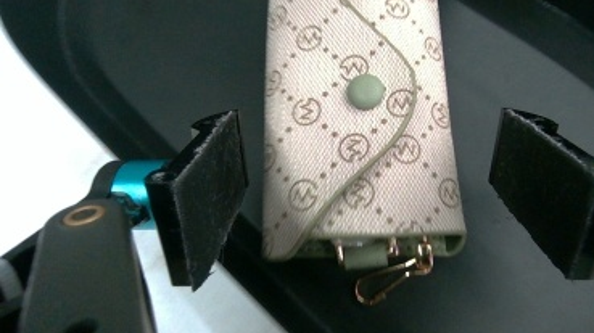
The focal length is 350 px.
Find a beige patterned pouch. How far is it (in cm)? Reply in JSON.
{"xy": [361, 190], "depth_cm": 9.4}
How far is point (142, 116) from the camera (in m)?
0.134
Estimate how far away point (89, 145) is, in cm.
13.1
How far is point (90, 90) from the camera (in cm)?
13.8
